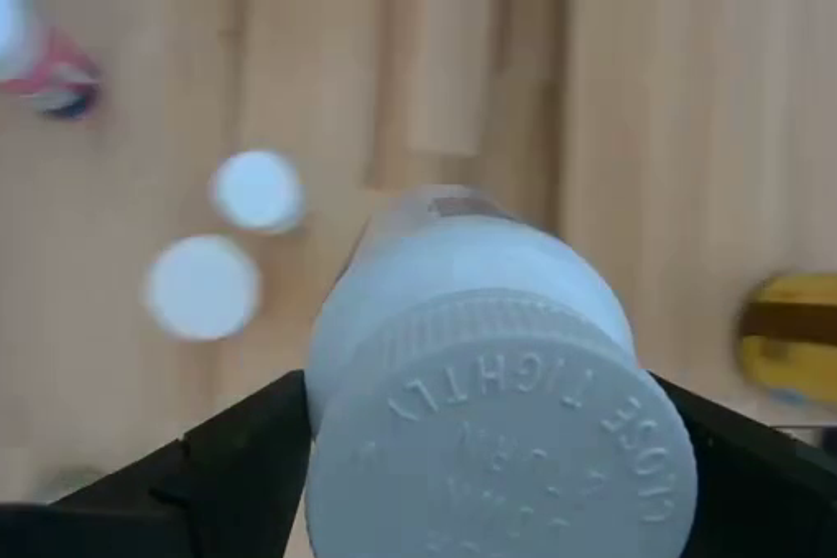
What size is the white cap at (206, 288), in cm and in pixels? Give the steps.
Real size ≈ 4.7 cm
Edge pixels: (145, 288), (258, 288)
Apparent size = 258 - 145 = 113 px
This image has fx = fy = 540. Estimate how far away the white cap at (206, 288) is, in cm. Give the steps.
Depth = focal length · real size / apparent size = 540 · 4.7 / 113 = 22.5 cm
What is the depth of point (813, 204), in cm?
29.9
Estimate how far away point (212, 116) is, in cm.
29.0
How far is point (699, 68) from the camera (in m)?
0.28
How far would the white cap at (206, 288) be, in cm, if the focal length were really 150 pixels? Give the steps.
Depth = focal length · real size / apparent size = 150 · 4.7 / 113 = 6.2 cm
